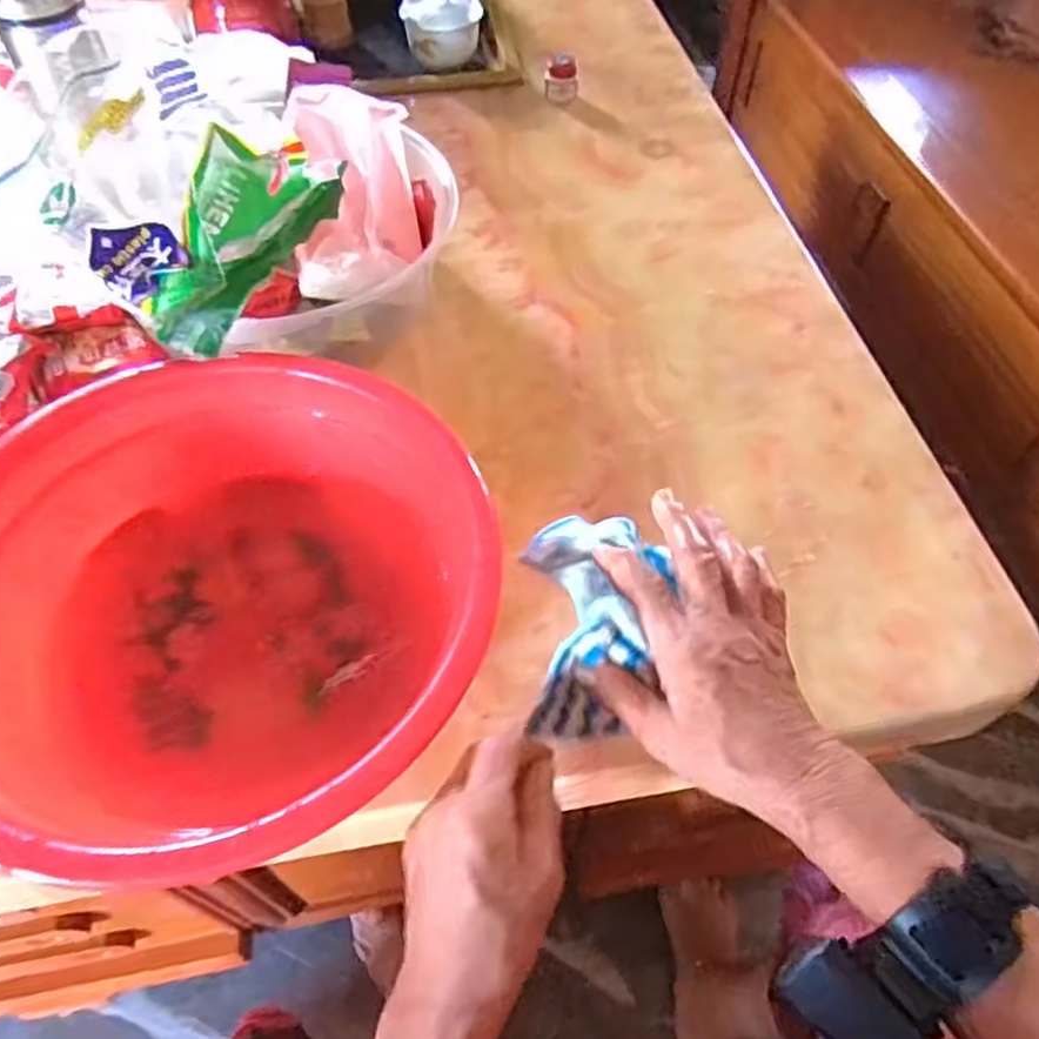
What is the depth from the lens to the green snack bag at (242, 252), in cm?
54.3
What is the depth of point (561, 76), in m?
0.873
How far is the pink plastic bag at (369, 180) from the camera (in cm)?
62.4
